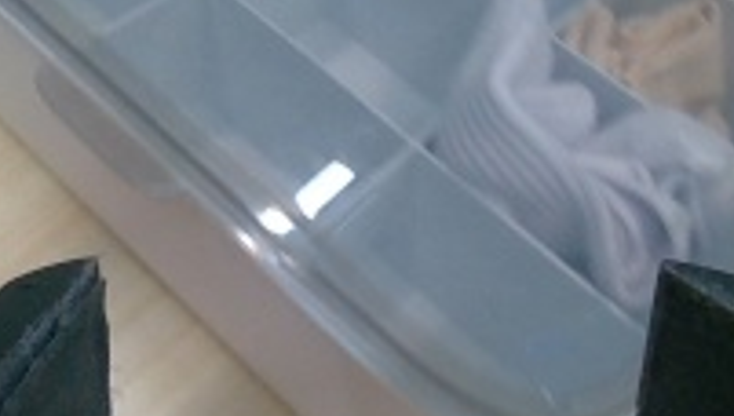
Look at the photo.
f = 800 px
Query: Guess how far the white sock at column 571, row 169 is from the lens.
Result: Approx. 0.194 m.
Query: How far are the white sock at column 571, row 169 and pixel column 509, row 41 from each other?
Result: Approx. 0.037 m.
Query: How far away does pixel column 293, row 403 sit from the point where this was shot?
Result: Approx. 0.209 m.
